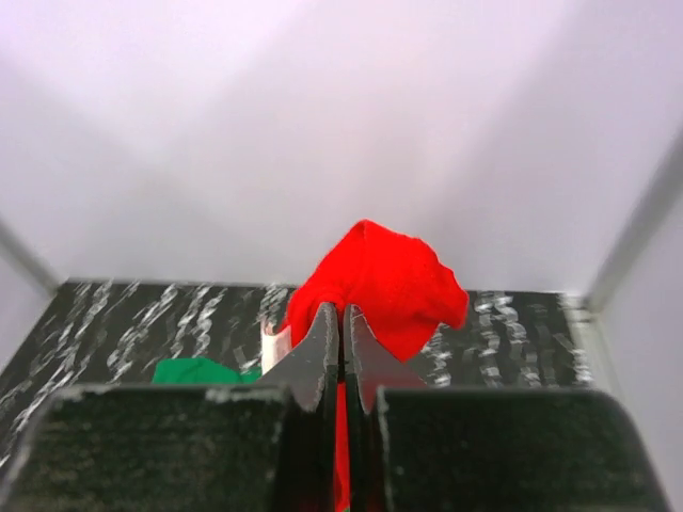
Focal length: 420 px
the spot at pixel (337, 63) depth: 21.2 in
the spot at pixel (317, 217)/the spot at pixel (534, 162) farther from lens: The spot at pixel (317, 217)
the spot at pixel (525, 225) compared to the spot at pixel (393, 128), nearer: The spot at pixel (393, 128)
straight-line distance the spot at pixel (481, 89) to the spot at pixel (534, 162): 5.9 in
camera-to-spot at pixel (120, 52) distance: 21.7 in
